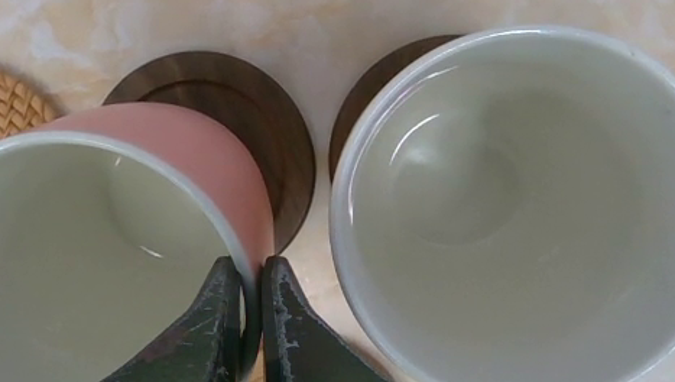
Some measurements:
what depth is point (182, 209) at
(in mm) About 194 mm.
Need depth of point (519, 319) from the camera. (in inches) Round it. Roughly 7 in.
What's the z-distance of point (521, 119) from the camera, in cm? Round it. Point (521, 119) sits about 22 cm away.
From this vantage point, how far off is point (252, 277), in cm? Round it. Depth: 13 cm.
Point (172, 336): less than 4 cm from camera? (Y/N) N
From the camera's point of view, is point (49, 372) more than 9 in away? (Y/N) N
